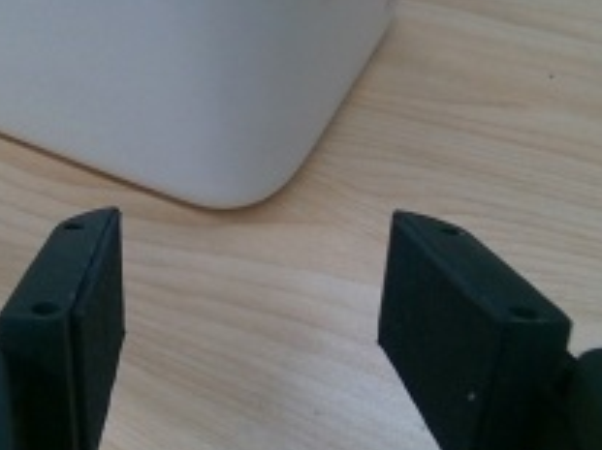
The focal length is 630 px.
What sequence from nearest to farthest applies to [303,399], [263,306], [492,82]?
[303,399], [263,306], [492,82]

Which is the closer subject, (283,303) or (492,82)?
(283,303)

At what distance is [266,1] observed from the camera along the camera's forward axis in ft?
0.567

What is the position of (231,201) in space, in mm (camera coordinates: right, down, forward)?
(-27, -9, 240)

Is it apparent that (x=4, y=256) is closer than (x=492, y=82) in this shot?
Yes

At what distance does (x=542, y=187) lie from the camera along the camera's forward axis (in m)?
0.266

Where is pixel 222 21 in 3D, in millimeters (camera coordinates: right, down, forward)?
(-22, -55, 172)

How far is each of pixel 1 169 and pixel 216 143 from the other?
0.398 feet

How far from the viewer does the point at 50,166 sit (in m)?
0.271

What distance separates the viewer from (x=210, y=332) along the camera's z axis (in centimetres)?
22.5

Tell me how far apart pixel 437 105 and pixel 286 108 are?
103mm

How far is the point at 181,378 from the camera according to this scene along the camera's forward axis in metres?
0.214

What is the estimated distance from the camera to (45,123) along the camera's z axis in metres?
0.246

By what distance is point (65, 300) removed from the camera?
0.073m

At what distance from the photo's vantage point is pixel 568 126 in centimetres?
28.6

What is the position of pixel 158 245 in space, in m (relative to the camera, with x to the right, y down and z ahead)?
(-0.057, 0.008, 0.247)

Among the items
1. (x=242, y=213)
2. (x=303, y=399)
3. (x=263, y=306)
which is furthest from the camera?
(x=242, y=213)

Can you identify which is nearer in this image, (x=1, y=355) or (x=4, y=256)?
(x=1, y=355)

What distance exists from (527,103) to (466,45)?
0.045 m

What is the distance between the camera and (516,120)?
0.288 m

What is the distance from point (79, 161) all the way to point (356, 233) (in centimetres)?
11.8

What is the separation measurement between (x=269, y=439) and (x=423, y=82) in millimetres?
180

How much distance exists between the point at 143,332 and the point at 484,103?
179 mm
